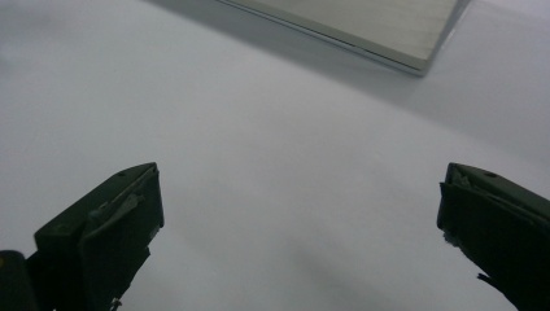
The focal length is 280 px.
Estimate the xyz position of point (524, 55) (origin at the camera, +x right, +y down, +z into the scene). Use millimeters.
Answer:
(216, -87, 241)

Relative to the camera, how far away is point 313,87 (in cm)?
22.7

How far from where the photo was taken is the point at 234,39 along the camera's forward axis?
270mm

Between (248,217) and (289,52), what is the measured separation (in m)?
0.16

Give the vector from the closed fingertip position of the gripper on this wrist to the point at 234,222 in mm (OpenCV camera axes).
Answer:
(-32, 30, 52)

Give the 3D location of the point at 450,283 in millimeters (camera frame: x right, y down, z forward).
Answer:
(89, 64, 141)

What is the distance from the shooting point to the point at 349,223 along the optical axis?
0.529 ft

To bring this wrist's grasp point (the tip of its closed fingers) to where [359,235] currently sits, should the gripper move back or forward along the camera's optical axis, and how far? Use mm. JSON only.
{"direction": "forward", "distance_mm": 45}

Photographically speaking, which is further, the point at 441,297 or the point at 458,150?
the point at 458,150

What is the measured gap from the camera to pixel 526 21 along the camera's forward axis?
0.879 feet

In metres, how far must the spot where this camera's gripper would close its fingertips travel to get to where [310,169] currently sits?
0.07

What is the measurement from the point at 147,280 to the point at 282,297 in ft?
0.24

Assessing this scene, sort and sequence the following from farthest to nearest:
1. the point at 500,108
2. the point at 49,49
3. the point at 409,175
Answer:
the point at 49,49 → the point at 500,108 → the point at 409,175

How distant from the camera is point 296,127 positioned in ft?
0.67

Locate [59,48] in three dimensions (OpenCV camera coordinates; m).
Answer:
(-0.210, -0.105, 0.272)

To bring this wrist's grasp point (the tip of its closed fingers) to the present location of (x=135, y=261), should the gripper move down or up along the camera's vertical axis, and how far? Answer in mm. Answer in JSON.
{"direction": "down", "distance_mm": 20}

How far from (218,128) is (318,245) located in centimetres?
10.8

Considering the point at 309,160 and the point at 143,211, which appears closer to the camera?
the point at 143,211

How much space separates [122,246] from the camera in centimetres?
6.9

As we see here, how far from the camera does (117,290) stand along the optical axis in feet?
0.22

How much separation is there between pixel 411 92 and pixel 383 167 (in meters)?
0.08

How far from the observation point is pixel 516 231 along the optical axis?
0.06 meters

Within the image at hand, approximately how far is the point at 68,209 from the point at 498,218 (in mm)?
101

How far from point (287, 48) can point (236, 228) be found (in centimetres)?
17.4

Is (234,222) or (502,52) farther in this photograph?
(502,52)

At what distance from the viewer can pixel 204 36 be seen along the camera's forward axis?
0.28 m

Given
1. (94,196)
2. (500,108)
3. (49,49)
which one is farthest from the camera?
(49,49)
